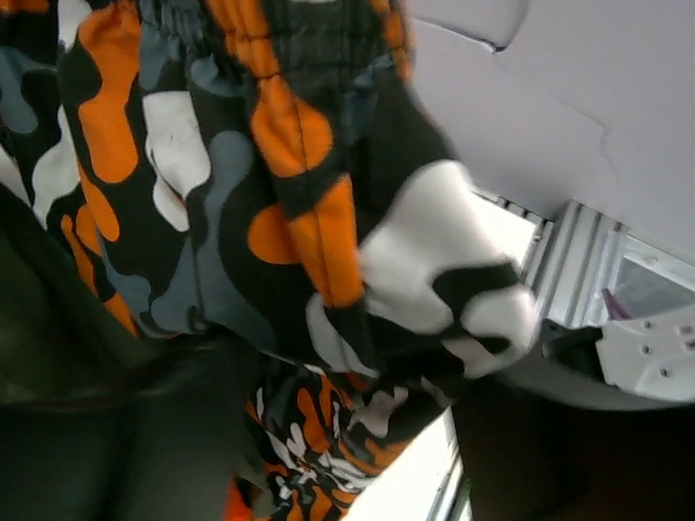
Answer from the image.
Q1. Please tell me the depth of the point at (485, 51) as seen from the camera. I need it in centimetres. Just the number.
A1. 51.7

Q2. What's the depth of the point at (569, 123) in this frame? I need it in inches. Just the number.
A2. 20.7

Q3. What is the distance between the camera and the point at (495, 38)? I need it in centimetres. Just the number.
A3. 50.1

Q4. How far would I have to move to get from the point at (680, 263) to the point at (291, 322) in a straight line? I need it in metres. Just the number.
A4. 0.667

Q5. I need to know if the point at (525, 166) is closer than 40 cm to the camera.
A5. No

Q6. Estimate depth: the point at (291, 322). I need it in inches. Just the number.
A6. 3.8

